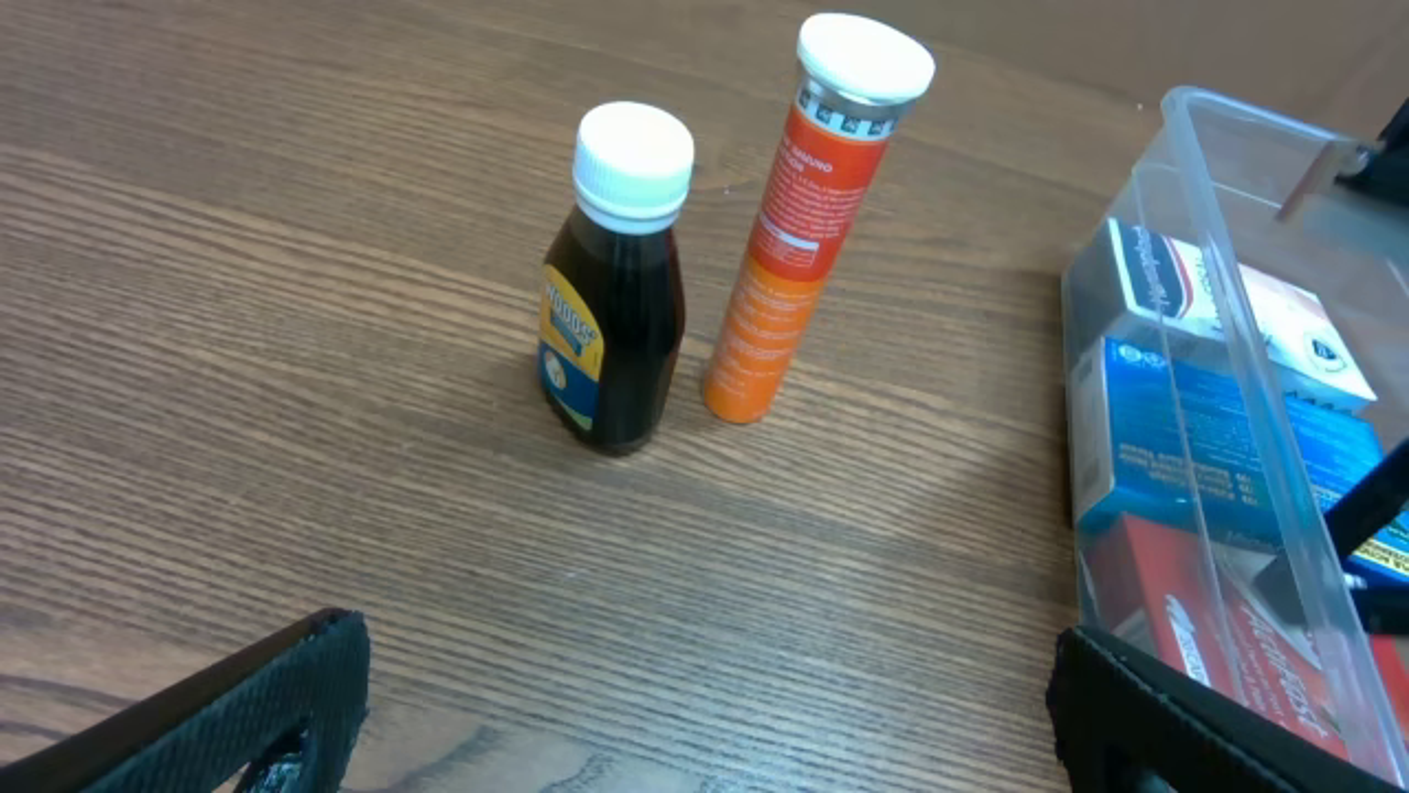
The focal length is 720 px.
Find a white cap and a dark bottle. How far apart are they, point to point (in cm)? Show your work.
White cap: at (632, 161), depth ≈ 17.2 cm
Dark bottle: at (613, 296), depth ≈ 19.9 cm
Difference across the image ≈ 3.0 cm
Depth difference = 19.9 - 17.2 = 2.7 cm
Distance = √(difference across the image² + depth difference²) = √(3.0² + 2.7²) = 4.0 cm
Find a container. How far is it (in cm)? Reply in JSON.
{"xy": [1236, 296], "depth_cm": 22.0}
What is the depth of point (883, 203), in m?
0.39
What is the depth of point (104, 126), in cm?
30.1
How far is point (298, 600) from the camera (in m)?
0.20
